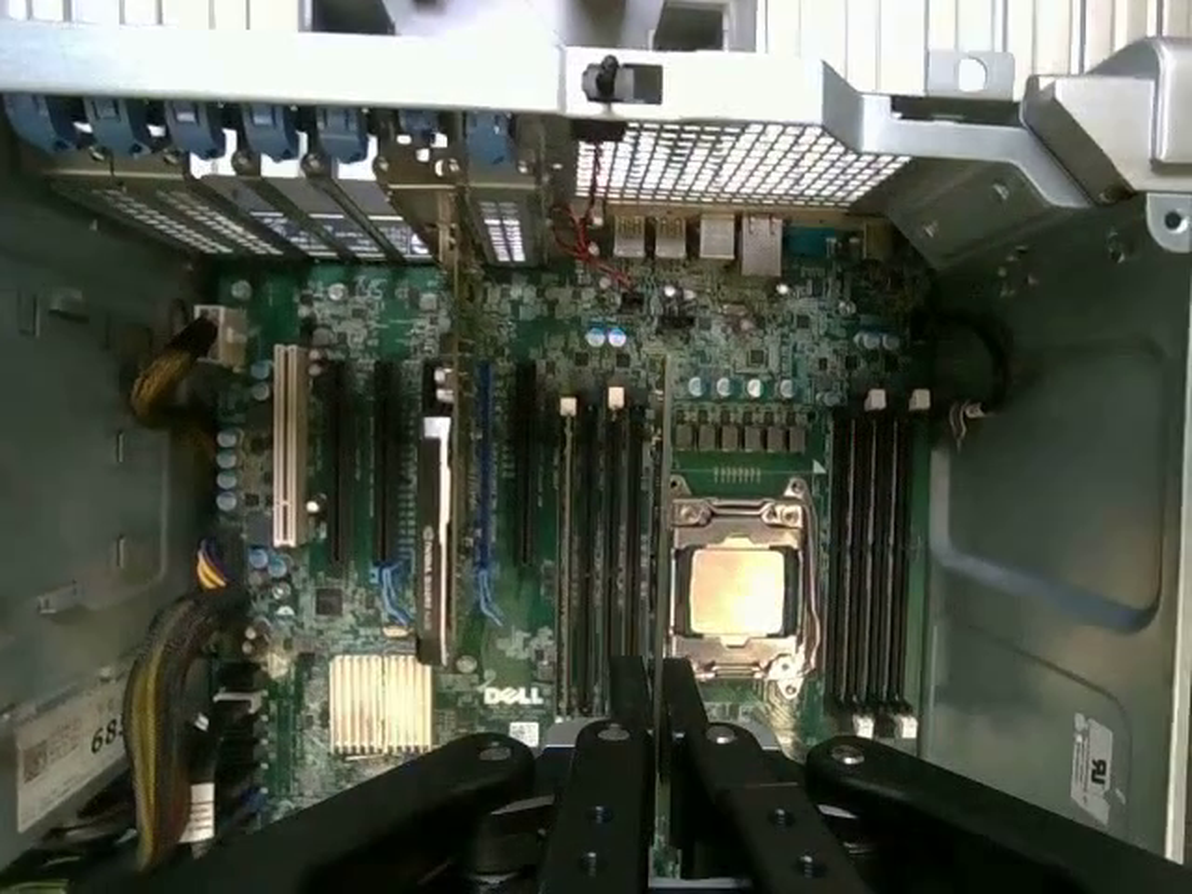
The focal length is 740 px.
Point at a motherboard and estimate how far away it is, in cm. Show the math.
Location: (498, 483)
Edges: (241, 545), (923, 491)
Size in pixels = sqrt((923 - 241)^2 + (545 - 491)^2) = 684 px
Physical size ≈ 30.8 cm
Distance from the camera = focal length * physical size / size in pixels = 740 * 30.8 / 684 = 33.3 cm
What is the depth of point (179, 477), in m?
0.303
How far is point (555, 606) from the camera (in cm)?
33.1
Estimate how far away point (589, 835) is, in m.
0.080
